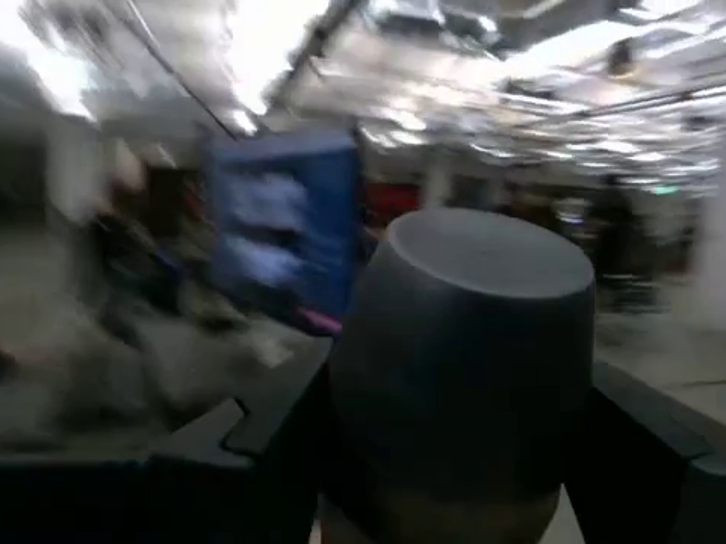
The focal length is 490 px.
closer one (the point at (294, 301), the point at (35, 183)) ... the point at (294, 301)
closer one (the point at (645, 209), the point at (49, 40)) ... the point at (49, 40)
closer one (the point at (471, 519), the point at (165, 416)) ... the point at (471, 519)
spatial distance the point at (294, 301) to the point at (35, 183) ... 422 cm
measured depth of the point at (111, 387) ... 112 cm
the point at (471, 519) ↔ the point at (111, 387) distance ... 121 cm
